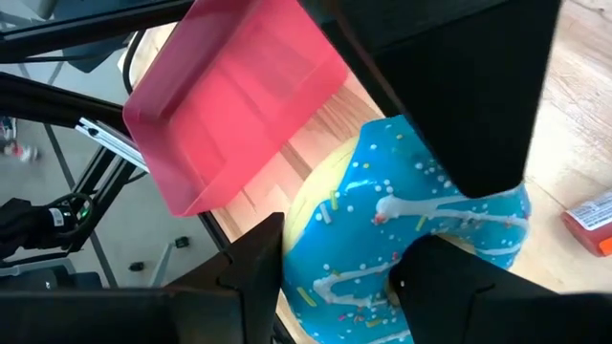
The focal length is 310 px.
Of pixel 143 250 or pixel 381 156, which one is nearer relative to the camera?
pixel 381 156

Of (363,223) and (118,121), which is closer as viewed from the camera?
(363,223)

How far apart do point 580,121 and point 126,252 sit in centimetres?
208.1

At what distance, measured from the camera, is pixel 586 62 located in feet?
0.779

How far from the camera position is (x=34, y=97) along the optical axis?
13.14 inches

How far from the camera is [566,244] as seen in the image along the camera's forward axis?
0.769 ft

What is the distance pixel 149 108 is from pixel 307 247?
42.1cm

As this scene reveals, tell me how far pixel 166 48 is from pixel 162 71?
0.032 metres

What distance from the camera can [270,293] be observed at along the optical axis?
84mm

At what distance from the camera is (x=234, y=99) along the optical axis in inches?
15.82

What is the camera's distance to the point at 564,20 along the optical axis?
0.246 m

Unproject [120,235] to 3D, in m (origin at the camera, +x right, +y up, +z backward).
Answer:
(-1.123, -0.374, -1.858)

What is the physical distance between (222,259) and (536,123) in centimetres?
27.8

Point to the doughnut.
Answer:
(402,229)

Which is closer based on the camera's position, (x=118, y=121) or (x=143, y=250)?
(x=118, y=121)

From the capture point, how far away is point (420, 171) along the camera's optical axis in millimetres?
75

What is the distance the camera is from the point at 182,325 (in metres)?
0.039

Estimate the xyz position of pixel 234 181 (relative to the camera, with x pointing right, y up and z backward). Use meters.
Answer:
(-0.082, -0.009, -0.357)
